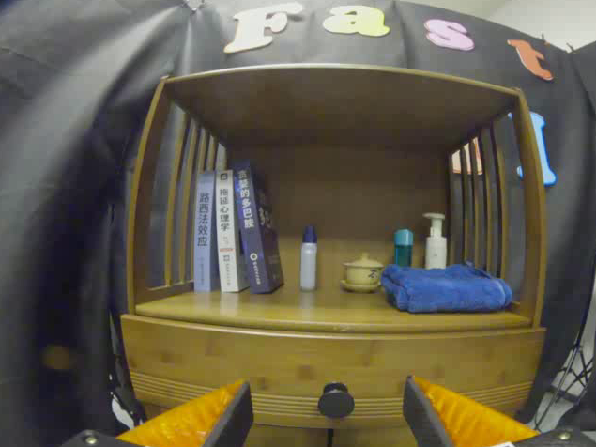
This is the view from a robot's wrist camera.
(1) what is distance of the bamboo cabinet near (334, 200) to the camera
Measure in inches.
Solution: 27.9 inches
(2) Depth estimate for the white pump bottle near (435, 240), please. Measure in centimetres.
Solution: 58.4 centimetres
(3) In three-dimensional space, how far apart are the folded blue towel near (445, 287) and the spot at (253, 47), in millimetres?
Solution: 1036 millimetres
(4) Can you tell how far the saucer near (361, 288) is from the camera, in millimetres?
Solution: 564 millimetres
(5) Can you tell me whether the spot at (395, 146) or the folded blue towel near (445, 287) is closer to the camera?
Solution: the folded blue towel near (445, 287)
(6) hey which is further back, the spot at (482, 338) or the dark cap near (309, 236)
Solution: the dark cap near (309, 236)
